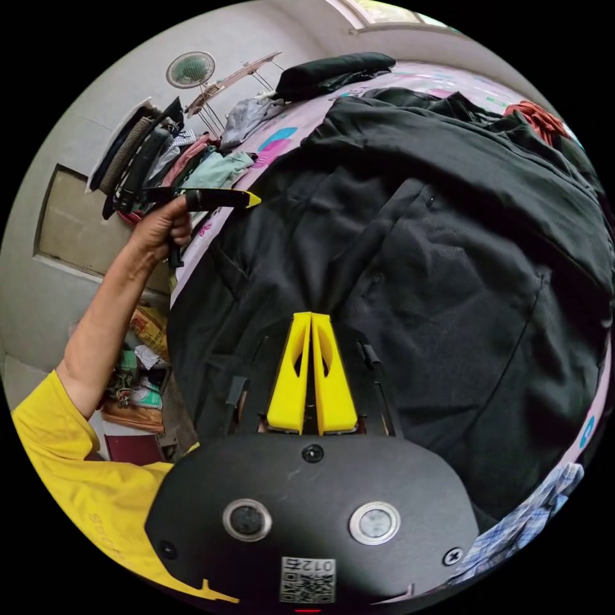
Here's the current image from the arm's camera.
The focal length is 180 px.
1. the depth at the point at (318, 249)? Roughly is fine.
20 cm.
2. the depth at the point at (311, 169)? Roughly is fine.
24 cm.
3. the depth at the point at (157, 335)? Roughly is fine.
175 cm.
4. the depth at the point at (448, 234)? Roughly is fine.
13 cm.
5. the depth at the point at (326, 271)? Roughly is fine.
19 cm.
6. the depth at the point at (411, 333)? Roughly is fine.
14 cm.
